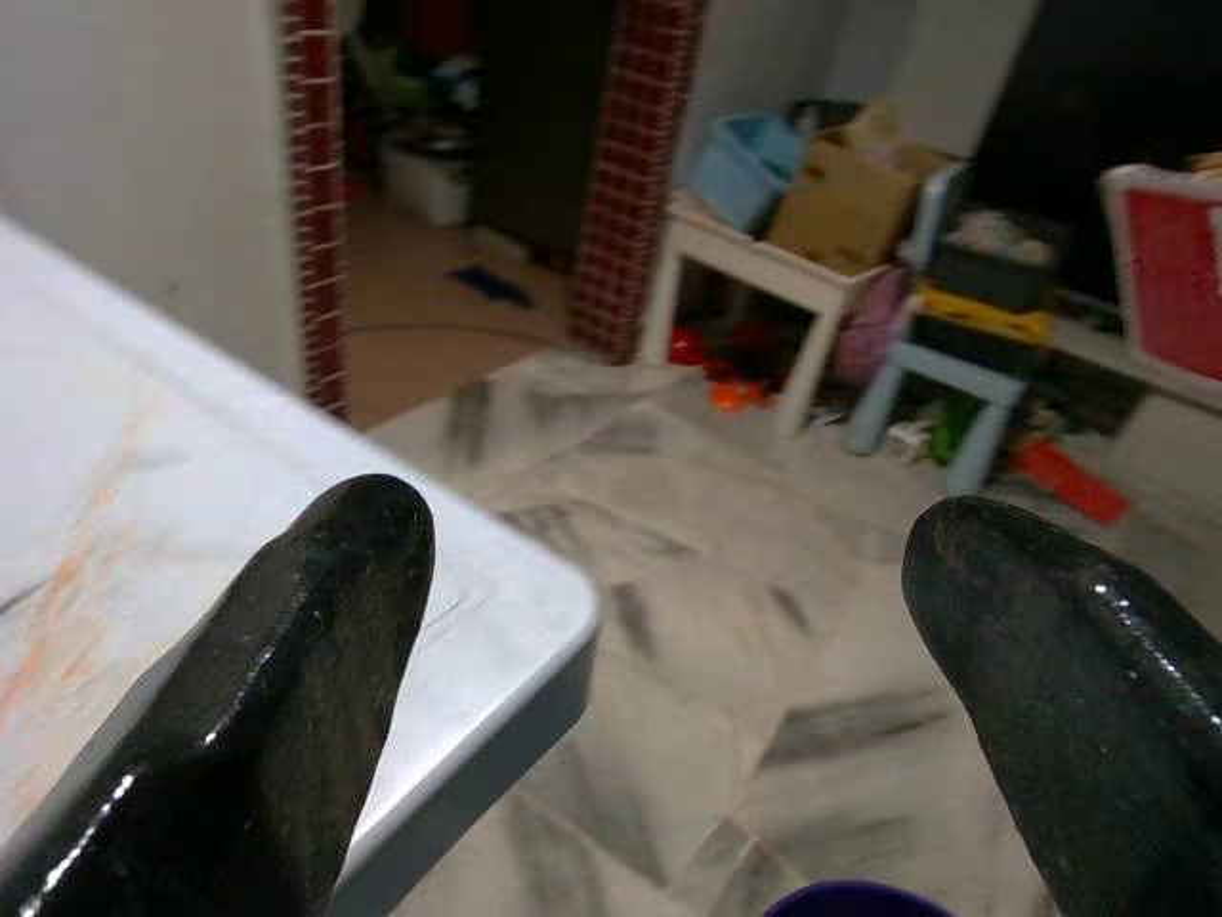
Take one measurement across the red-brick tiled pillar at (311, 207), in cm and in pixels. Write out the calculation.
Real size: about 6.5 cm
Endpoints: (293, 209), (343, 206)
Size in pixels = sqrt((343 - 293)^2 + (209 - 206)^2) = 50 px
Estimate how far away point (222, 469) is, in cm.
27.2
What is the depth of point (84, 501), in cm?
24.5
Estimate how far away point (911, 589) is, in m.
0.101
